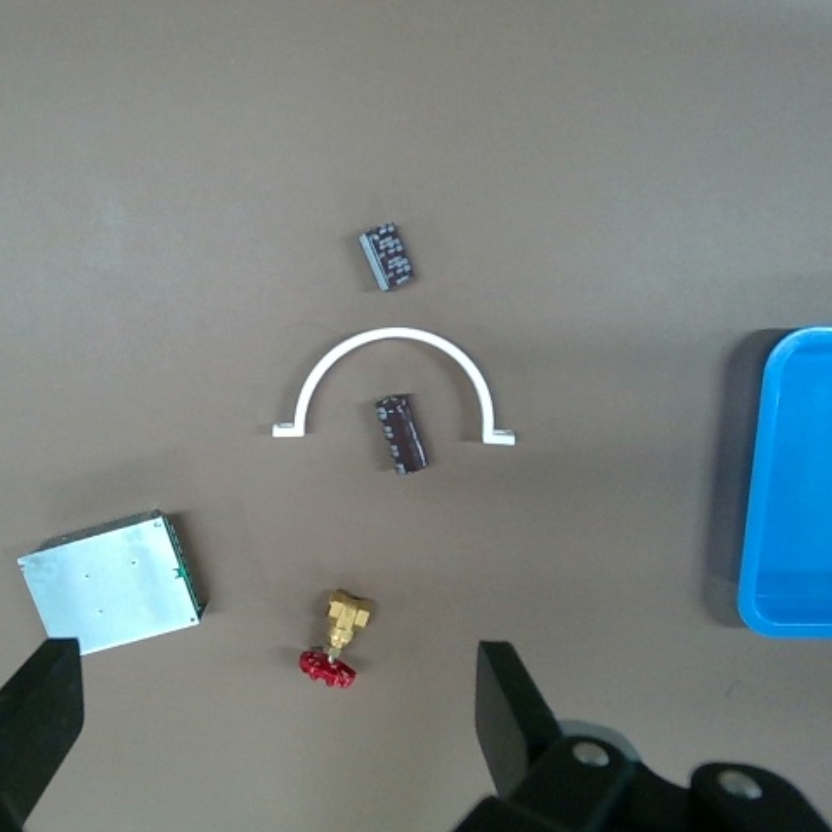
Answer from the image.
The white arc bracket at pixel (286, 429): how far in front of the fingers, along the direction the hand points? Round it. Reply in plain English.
The gripper's remaining advance to be level with the white arc bracket at pixel (286, 429) is 15 inches.
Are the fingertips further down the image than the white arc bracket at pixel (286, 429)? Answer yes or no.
Yes.
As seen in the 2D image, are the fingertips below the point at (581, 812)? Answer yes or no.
No.
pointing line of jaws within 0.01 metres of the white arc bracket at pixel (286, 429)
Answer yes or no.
no
